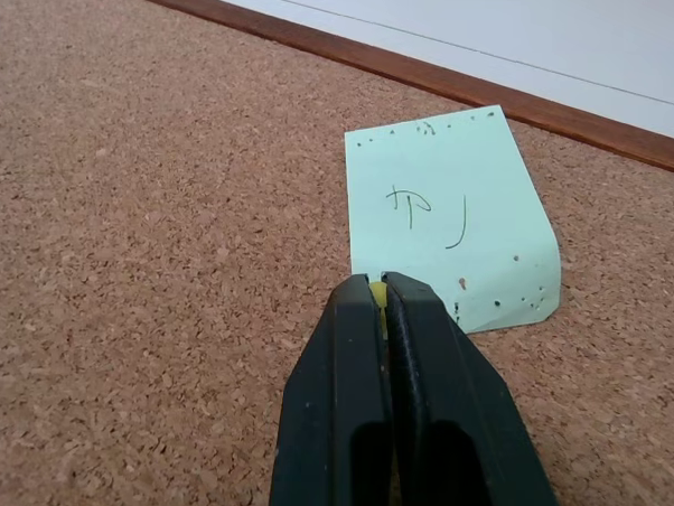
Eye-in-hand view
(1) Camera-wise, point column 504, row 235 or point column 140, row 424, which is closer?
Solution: point column 140, row 424
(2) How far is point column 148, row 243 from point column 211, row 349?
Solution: approximately 0.038 metres
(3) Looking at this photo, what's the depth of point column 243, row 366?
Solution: approximately 0.097 metres
